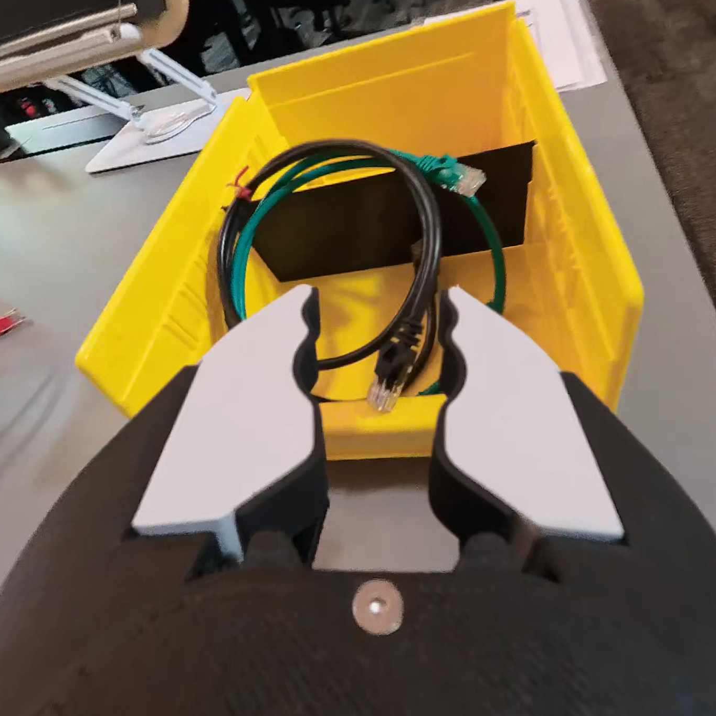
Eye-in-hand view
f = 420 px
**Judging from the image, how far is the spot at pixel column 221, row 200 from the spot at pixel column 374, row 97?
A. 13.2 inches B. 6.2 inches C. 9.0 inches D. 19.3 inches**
B.

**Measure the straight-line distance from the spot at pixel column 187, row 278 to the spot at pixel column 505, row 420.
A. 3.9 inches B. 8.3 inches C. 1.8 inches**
B.

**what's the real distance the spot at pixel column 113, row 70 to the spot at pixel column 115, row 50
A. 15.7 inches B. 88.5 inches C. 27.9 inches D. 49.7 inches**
B.

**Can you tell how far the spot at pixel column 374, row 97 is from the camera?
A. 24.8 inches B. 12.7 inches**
B.

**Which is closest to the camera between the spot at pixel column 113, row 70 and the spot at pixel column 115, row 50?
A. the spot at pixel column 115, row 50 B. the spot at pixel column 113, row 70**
A.

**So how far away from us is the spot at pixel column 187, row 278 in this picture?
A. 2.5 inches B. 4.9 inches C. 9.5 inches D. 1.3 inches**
C.

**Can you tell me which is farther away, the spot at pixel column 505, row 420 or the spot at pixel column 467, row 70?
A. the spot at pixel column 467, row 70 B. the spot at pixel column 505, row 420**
A.

